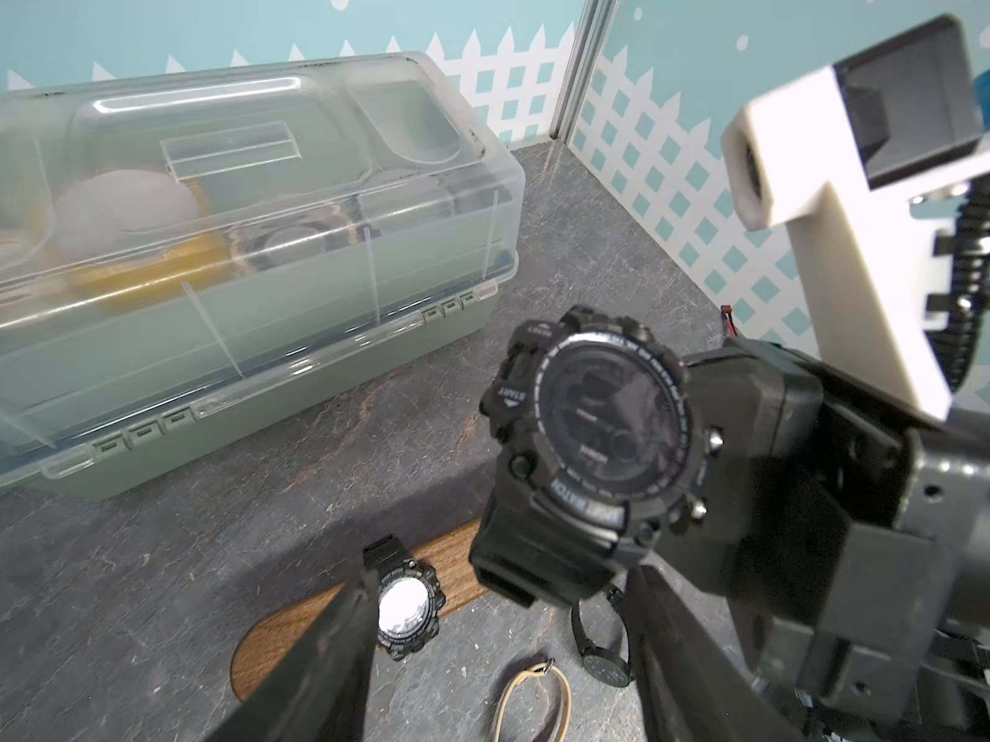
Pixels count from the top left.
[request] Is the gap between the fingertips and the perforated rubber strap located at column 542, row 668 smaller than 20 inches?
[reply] Yes.
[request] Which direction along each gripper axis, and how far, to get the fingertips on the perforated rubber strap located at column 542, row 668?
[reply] 0.036 meters right, 0.290 meters down, 0.142 meters forward.
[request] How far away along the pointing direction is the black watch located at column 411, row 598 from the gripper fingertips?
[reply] 0.117 meters.
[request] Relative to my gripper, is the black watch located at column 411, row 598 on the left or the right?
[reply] Left.
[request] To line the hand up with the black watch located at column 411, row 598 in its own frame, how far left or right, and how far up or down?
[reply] 0.060 meters left, 0.169 meters down.
